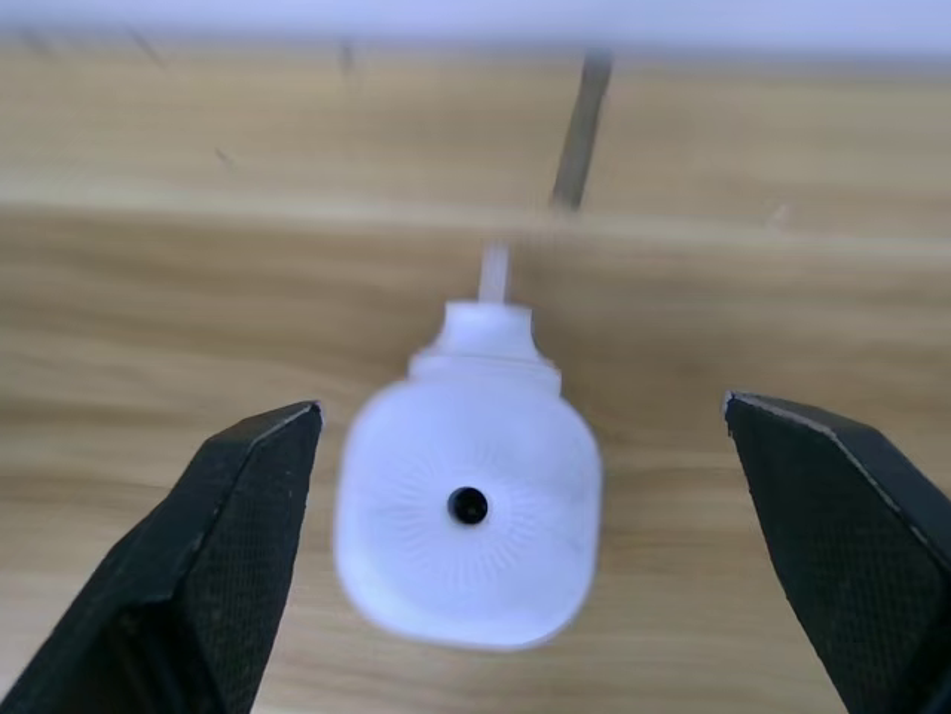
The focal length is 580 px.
Q1. how wide would u say the mosquito repellent heater located at (468,518) is
(in meters) Return JSON.
A1. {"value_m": 0.054}

Q2. What's the camera's distance to the mosquito repellent heater located at (468,518) in meters? Return JSON.
A2. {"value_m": 0.119}

